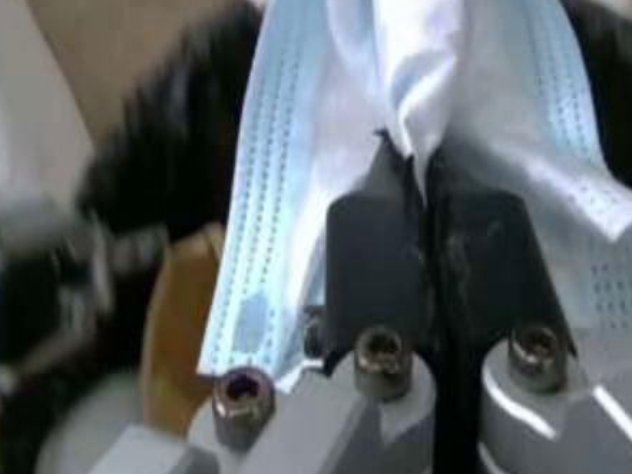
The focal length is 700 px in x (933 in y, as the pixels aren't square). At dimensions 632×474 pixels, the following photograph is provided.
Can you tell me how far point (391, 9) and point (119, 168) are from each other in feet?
0.626

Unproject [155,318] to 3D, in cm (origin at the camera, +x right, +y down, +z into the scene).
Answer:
(-6.7, 2.5, 30.0)

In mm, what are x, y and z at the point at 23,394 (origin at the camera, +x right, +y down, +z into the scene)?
(-110, 44, 272)

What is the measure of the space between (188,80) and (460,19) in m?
0.181

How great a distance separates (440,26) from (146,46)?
2.677ft

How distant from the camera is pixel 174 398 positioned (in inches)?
11.84

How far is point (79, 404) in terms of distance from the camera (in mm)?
283

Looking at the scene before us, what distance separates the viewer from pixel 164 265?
1.011 feet

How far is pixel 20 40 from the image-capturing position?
616 millimetres

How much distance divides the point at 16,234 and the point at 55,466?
0.219ft

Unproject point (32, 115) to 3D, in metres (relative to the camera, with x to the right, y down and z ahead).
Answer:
(-0.242, -0.079, 0.607)

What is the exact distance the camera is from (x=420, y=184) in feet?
0.422

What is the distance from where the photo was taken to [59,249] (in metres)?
0.272

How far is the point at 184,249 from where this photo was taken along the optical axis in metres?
0.310

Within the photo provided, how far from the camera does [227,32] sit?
0.287 meters

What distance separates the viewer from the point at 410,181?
0.420ft
